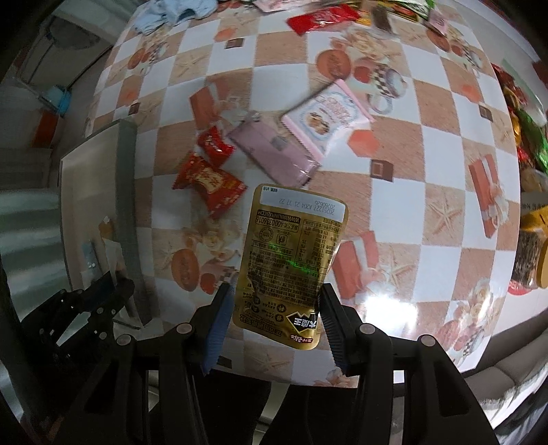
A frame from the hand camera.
closest between the mauve packet located at (x=284, y=161) and the gold bar wrapper located at (x=295, y=229) - The gold bar wrapper.
width across the gold bar wrapper located at (x=295, y=229) - 2 inches.
camera-to-red packet located at (x=218, y=187) distance - 8 inches.
straight-line distance the checkered cloth located at (x=436, y=251) to the gold bar wrapper located at (x=295, y=229) - 7 inches.
